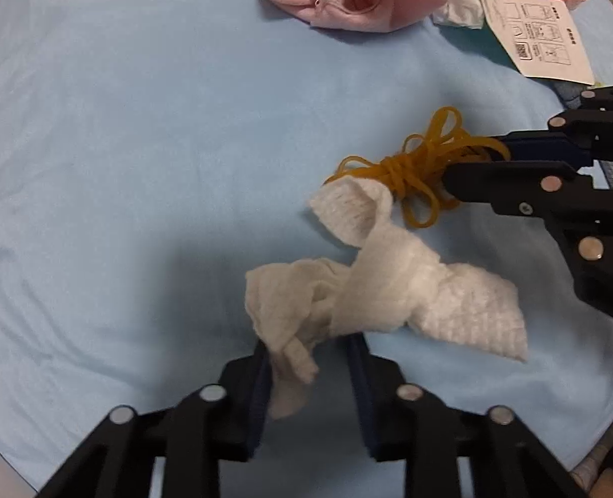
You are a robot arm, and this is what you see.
The scene depth at the blue bedsheet at [84, 145] is 0.123m.
The camera is separated from the spot at [425, 101] by 0.136m.
The knotted paper towel at [384, 285] lies at roughly 0.097m from the camera.
The knotted paper towel at [384, 285] lies at a distance from the blue bedsheet at [84, 145] of about 0.158m.
